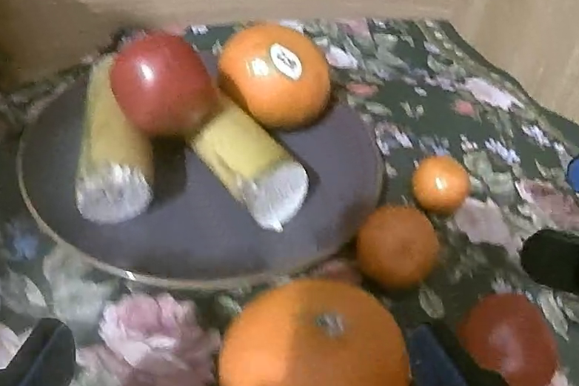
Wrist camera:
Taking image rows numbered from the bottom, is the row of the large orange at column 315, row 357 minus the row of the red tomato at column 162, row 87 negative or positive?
negative
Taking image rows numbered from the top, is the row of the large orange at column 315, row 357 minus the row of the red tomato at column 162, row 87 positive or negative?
positive
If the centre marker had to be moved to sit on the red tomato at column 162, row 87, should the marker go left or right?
left
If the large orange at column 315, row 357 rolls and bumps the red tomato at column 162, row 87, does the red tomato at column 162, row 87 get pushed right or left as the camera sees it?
left
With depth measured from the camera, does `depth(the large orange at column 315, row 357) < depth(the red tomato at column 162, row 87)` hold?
yes
